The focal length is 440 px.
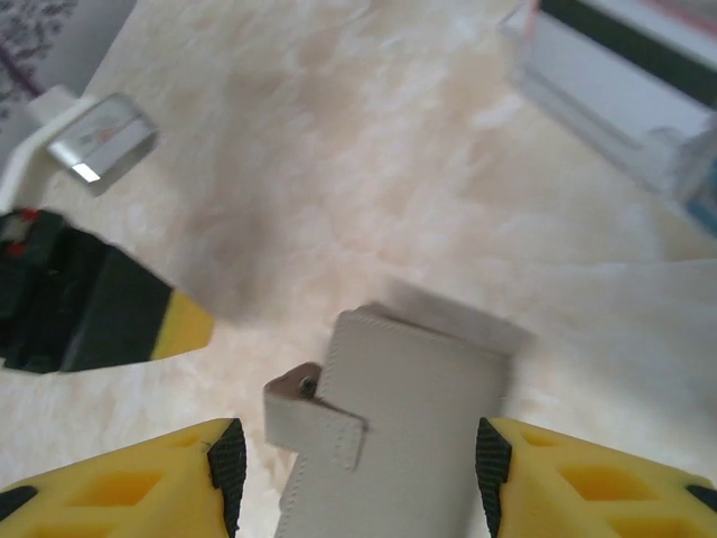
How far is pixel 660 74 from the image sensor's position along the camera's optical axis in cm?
14.8

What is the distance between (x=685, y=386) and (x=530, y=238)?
0.08m

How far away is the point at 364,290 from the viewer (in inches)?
8.98

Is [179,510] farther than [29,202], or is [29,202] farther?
[29,202]

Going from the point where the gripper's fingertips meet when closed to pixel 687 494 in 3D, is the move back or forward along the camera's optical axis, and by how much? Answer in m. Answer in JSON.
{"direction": "back", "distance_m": 0.033}

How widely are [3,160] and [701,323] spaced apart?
0.68 m

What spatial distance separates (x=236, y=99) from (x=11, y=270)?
9.04 inches

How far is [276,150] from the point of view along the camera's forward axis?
0.983ft

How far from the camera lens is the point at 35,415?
1.158 feet

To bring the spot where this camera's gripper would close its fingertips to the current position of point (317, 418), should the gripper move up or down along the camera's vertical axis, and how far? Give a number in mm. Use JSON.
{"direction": "down", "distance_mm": 25}

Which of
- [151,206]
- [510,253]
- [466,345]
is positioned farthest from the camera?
[151,206]

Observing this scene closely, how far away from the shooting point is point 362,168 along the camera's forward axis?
0.26m

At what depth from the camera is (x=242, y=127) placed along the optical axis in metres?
0.33

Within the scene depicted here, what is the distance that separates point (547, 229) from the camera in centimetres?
19.0

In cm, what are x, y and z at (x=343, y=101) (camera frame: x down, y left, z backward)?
(-11.0, 1.0, -28.0)

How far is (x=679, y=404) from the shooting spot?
0.488 feet

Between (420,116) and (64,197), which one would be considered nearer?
(420,116)

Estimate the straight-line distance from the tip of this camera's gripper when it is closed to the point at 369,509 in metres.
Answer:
0.10

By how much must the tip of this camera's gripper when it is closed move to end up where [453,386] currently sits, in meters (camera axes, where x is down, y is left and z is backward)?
(0.007, -0.035, -0.074)

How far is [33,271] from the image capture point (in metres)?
0.17

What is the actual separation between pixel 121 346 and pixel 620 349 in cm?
20.4

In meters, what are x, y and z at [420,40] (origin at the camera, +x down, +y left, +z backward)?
(-0.140, -0.037, -0.262)

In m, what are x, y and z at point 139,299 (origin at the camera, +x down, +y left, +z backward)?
(0.012, 0.099, -0.199)

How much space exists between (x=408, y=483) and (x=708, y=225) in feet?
0.48

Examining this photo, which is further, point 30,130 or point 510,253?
point 30,130

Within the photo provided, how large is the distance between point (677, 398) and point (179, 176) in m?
0.34

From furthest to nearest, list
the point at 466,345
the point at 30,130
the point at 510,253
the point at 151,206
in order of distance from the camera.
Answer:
1. the point at 30,130
2. the point at 151,206
3. the point at 510,253
4. the point at 466,345
